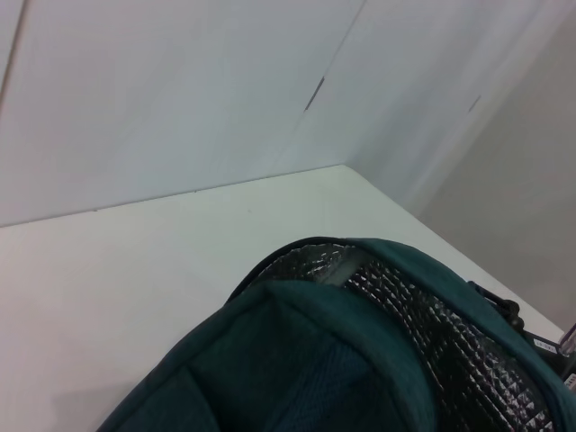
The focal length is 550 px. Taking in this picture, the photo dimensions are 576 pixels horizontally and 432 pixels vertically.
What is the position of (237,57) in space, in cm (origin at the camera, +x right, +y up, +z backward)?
(-4.1, 14.5, -49.3)

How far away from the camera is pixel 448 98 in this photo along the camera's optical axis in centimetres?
112.2

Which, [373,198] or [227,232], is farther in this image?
[373,198]

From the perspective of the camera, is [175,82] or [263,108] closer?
[175,82]

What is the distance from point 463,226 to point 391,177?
26.90 inches

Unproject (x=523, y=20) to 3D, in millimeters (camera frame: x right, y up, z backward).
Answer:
(504, 416, -1158)

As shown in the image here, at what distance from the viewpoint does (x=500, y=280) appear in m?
1.784

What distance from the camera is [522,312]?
775 mm

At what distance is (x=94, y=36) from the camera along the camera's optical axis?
36.3 centimetres

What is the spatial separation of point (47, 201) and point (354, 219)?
1.414 ft

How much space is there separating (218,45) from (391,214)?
0.453 m

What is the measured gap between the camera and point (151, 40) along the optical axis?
403mm

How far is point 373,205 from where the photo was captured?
83.2 centimetres

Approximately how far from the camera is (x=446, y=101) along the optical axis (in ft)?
3.696

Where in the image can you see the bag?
(306, 361)

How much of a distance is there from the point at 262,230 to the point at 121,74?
25.7 cm

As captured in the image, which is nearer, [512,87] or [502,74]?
[502,74]

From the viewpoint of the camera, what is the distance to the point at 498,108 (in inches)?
64.07
